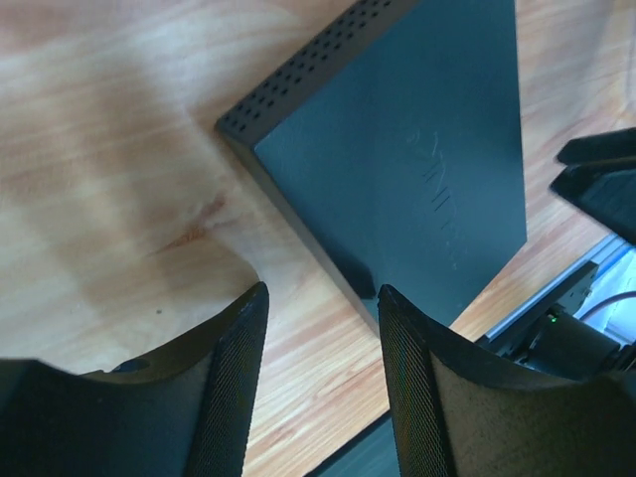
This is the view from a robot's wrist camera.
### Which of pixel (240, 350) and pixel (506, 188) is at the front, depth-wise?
Pixel (240, 350).

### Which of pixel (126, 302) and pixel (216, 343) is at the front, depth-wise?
Pixel (216, 343).

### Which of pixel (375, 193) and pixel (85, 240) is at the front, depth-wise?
Pixel (85, 240).

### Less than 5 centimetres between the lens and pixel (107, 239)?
No.

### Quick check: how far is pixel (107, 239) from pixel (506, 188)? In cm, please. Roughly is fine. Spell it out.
Sixteen centimetres.

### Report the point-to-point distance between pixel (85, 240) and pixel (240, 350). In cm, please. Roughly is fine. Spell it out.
Five centimetres.

